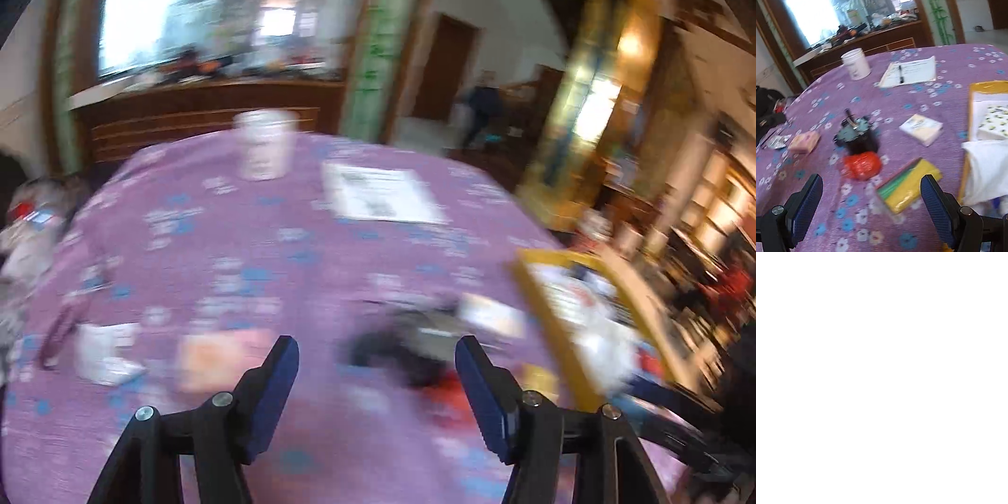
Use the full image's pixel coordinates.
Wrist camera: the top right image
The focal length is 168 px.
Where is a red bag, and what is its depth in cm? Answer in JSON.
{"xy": [862, 165], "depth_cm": 24.7}
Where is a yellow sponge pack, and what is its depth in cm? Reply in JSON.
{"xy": [909, 186], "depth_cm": 20.3}
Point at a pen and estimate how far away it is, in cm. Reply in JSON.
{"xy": [901, 74], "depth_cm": 50.8}
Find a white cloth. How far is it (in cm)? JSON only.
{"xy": [1007, 161], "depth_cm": 14.3}
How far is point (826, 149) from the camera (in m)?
0.360
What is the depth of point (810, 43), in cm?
148.9
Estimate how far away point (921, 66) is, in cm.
50.6
